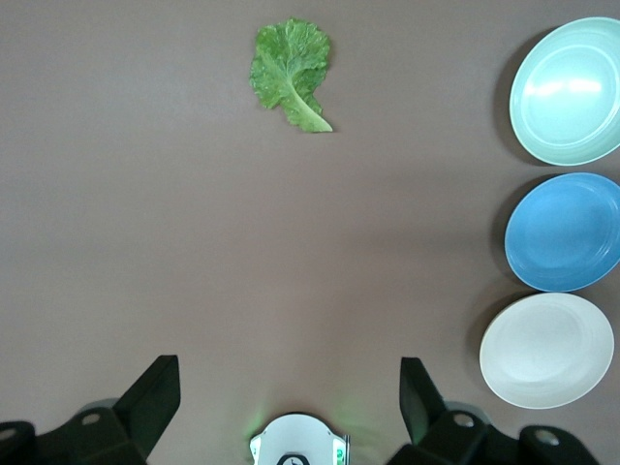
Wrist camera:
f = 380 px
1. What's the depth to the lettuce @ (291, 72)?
0.546 m from the camera.
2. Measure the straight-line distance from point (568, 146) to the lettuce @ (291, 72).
It's about 0.433 m.
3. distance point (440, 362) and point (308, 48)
Roughly 0.580 m in a straight line.
